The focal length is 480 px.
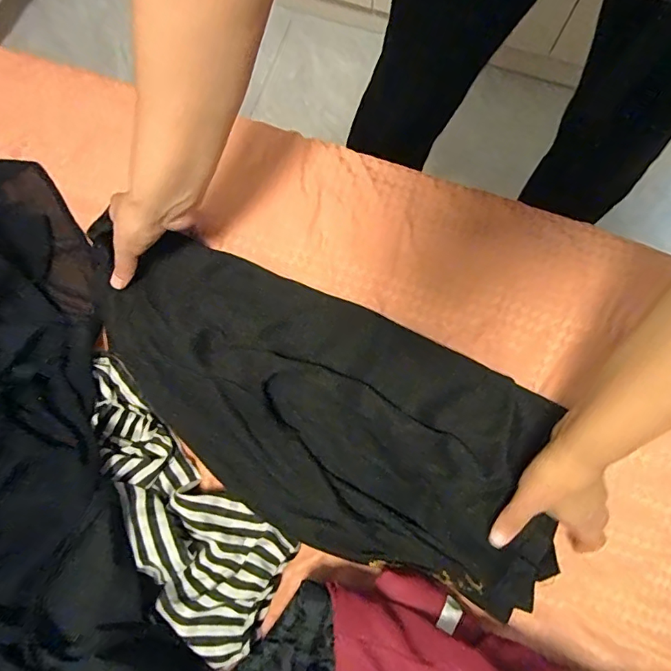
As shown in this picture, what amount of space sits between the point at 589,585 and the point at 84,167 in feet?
2.411

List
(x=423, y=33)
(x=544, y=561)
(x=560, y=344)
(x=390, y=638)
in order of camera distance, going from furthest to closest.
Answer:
(x=423, y=33) → (x=560, y=344) → (x=544, y=561) → (x=390, y=638)

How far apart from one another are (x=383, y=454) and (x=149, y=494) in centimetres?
24.6

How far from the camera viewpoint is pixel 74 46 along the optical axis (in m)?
1.204

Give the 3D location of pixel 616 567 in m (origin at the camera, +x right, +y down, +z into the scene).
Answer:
(0.286, 0.236, 0.486)

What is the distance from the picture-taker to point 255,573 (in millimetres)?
460

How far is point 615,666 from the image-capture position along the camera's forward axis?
0.462 metres

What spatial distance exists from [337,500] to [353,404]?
4.01 inches

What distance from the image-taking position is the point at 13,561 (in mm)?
437

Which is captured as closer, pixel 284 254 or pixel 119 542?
pixel 119 542

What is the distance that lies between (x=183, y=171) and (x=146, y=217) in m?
0.061

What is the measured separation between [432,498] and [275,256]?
31.5cm

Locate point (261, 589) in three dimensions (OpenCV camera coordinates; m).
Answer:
(-0.072, 0.246, 0.464)

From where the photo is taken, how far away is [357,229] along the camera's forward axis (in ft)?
1.802

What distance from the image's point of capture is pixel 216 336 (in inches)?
19.76

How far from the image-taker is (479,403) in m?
0.487

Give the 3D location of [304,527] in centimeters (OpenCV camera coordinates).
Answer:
(-3.2, 19.9, 49.3)

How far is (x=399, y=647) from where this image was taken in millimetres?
400

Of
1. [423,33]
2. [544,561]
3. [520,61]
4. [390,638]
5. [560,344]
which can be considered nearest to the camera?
[390,638]

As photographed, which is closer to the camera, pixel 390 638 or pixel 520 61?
pixel 390 638

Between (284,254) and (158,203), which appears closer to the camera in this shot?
(158,203)

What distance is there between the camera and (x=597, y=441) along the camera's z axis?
0.357 metres

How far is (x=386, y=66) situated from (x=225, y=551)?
609 mm
